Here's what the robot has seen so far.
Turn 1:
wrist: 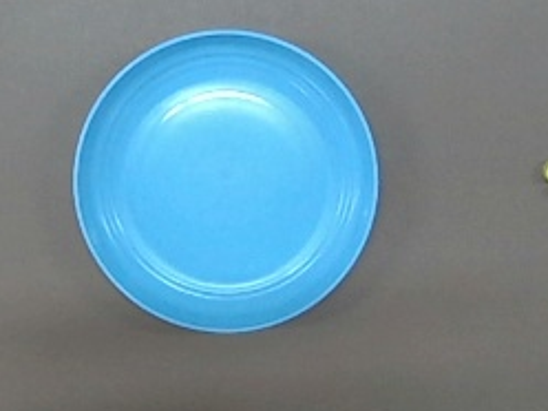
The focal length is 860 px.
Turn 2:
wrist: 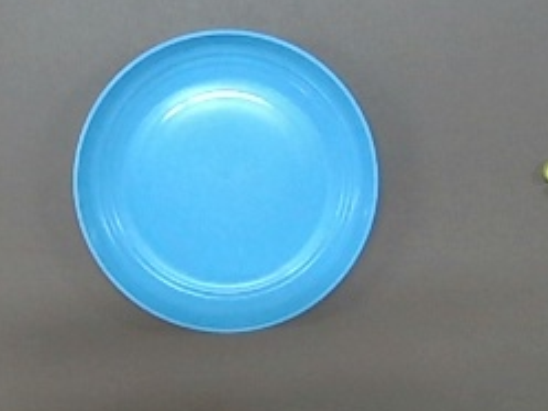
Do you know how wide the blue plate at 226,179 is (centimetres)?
~19.7 cm
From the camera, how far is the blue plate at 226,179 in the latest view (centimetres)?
~56.8 cm
